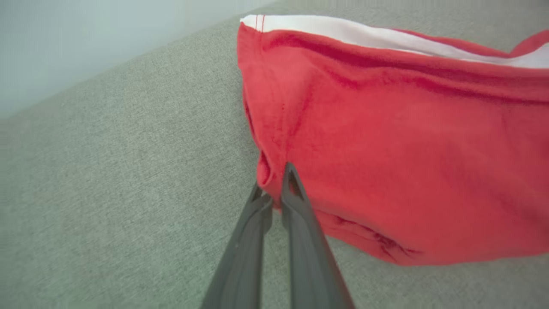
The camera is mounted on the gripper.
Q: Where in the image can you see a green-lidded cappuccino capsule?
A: I don't see the green-lidded cappuccino capsule anywhere in the frame.
Q: Give a pixel on the garment, and its distance along the optical axis in inches.
A: (386,129), 5.7 inches
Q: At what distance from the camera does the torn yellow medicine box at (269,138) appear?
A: I can't answer that: there isn't a torn yellow medicine box in the photo.
